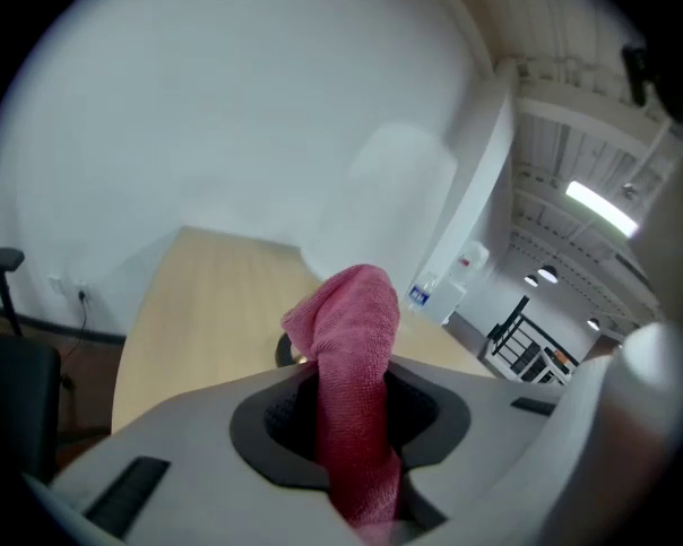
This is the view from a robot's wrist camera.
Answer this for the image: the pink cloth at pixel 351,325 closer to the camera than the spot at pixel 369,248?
Yes
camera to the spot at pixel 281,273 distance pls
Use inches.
The camera is 22.6 inches from the spot at pixel 281,273.
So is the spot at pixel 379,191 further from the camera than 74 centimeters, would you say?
Yes
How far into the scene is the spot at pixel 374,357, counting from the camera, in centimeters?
About 8.4 centimeters.
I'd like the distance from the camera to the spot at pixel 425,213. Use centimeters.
The spot at pixel 425,213 sits about 118.4 centimeters away.
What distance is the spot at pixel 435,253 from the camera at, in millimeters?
About 1190 millimeters.
